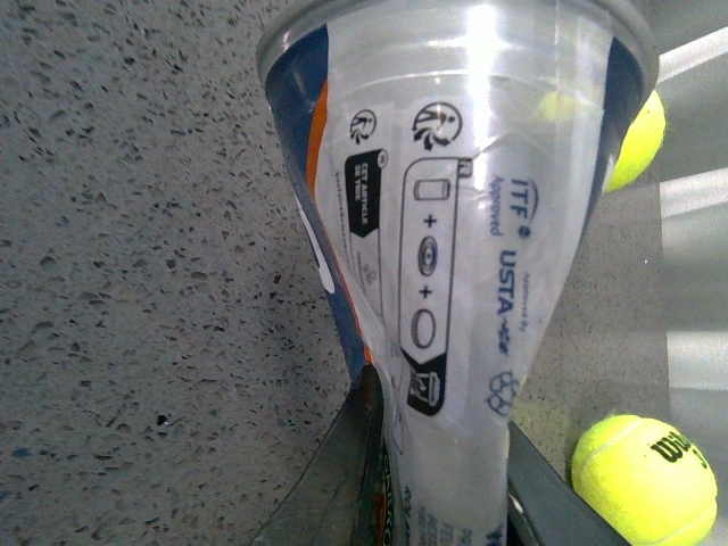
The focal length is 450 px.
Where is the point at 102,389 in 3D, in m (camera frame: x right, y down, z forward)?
(-0.064, 0.027, 0.110)

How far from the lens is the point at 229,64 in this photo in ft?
0.474

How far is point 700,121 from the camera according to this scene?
0.405 metres

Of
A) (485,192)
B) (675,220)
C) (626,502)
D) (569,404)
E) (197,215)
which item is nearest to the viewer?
(485,192)

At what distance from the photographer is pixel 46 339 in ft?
0.343

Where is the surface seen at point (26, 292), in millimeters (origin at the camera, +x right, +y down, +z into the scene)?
(-78, 3, 103)

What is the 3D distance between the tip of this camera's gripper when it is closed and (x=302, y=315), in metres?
0.058

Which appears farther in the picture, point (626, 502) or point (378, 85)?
point (626, 502)

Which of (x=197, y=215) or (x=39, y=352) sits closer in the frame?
(x=39, y=352)

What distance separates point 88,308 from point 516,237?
0.102 m

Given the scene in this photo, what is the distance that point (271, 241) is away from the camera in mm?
146

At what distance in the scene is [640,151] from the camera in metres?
0.210

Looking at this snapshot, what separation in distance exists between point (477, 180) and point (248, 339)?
96 millimetres

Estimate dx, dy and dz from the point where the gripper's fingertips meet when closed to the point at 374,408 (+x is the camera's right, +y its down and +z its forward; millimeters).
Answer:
(-6, 1, -20)

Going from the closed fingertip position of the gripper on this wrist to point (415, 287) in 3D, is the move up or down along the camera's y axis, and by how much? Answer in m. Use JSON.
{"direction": "up", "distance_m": 0.021}

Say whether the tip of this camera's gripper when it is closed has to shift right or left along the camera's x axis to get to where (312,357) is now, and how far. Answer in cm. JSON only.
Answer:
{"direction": "left", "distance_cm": 2.5}

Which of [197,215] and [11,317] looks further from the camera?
[197,215]

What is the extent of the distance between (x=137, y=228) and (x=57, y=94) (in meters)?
0.037

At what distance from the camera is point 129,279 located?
0.117 m

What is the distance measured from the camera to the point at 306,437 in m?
0.145

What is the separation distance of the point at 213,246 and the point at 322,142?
71mm

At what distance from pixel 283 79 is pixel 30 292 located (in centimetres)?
7.7

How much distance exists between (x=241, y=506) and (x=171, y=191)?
0.092m

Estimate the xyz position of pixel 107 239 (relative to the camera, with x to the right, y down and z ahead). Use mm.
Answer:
(-66, -10, 115)

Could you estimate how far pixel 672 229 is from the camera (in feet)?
1.314

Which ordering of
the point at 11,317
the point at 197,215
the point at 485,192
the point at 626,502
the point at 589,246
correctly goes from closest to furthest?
the point at 485,192
the point at 11,317
the point at 197,215
the point at 626,502
the point at 589,246

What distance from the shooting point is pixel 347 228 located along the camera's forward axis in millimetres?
73
